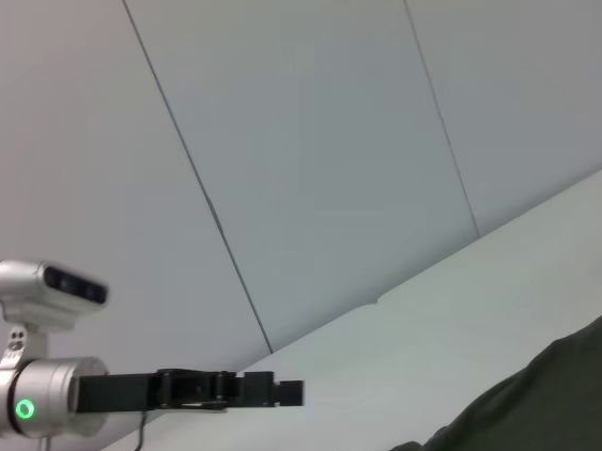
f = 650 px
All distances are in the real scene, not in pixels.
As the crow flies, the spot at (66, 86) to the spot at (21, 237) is 19 cm.
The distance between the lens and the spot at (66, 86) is 78 cm.
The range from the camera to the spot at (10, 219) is 76 cm.
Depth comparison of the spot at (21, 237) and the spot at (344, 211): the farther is the spot at (344, 211).
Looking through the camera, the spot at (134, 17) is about 80 cm away.
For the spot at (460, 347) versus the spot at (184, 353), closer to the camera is the spot at (460, 347).
